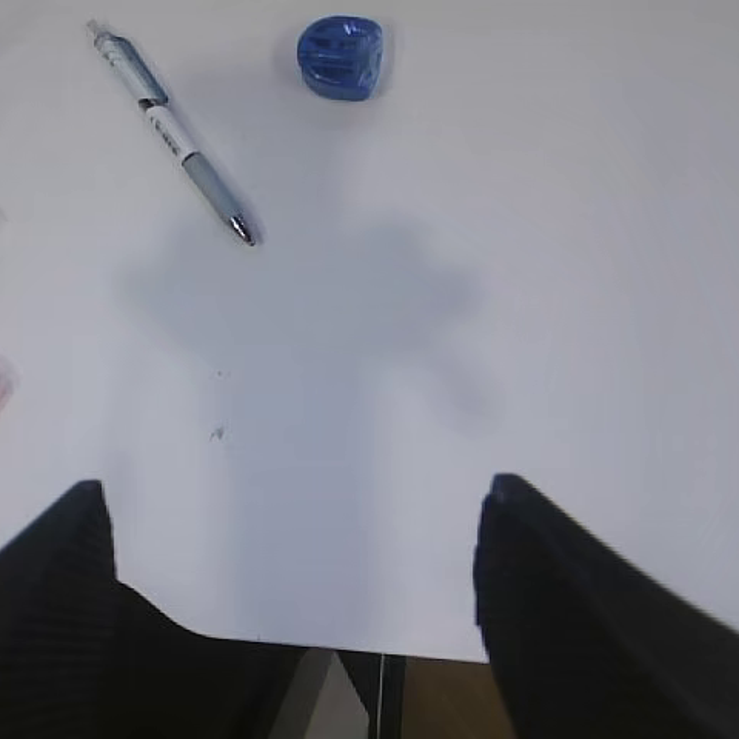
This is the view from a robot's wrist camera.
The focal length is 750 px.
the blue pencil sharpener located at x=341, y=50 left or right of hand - right
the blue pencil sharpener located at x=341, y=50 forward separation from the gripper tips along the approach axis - 29.6 cm
